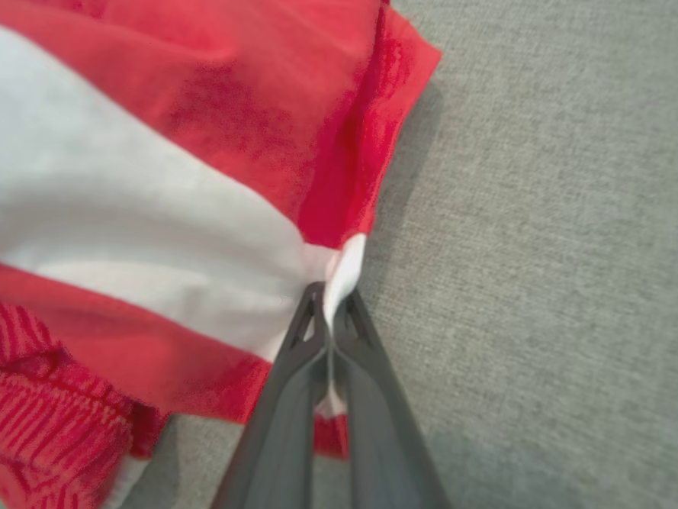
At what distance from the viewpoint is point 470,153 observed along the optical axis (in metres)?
0.11

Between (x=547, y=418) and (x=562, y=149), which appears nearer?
(x=547, y=418)

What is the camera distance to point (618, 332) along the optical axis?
0.284 ft

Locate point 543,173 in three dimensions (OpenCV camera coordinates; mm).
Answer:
(56, -22, 105)

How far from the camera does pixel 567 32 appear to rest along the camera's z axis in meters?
0.12

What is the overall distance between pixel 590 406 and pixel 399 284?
0.162 ft

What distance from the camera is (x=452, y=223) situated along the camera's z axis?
105 mm

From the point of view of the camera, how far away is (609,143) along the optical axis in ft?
0.34

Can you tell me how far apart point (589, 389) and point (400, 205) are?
6.3cm

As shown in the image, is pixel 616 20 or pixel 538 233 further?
pixel 616 20

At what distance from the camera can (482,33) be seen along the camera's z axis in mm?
132

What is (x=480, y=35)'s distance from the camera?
132 millimetres

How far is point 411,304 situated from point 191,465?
7.4cm

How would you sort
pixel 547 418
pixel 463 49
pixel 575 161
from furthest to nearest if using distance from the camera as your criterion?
pixel 463 49 → pixel 575 161 → pixel 547 418

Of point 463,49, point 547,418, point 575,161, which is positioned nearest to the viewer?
point 547,418

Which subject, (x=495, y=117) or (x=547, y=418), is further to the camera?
(x=495, y=117)

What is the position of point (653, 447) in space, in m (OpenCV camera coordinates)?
(0.064, 0.039, 0.077)

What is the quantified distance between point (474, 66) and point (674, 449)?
11.5 cm

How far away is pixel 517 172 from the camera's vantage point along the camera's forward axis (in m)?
0.11

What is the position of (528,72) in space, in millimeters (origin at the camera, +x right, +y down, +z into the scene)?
(59, -57, 121)

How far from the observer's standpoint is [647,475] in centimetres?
7.6
